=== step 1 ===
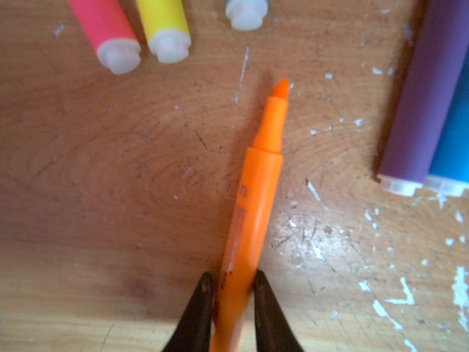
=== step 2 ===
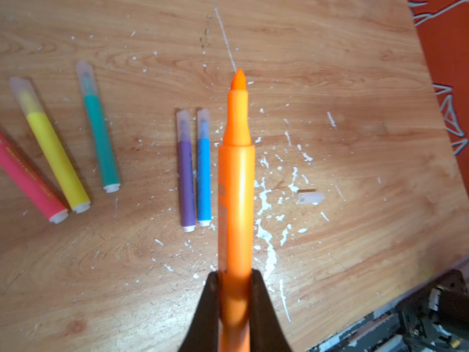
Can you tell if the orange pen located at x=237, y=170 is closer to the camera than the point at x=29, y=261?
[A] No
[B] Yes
[B]
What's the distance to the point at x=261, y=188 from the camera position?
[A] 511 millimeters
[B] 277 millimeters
[B]
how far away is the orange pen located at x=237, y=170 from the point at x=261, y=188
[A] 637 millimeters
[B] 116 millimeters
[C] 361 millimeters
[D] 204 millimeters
[D]
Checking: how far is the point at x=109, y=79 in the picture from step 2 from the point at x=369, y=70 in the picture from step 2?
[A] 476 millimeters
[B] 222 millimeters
[A]
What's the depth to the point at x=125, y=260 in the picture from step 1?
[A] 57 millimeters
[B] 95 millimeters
[B]
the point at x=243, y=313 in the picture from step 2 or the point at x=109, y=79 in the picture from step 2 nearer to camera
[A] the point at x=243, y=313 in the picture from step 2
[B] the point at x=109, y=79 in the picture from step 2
[A]
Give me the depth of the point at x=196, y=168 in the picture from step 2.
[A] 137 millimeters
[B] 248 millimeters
[B]
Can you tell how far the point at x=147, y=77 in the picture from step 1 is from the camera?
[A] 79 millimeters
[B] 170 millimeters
[A]
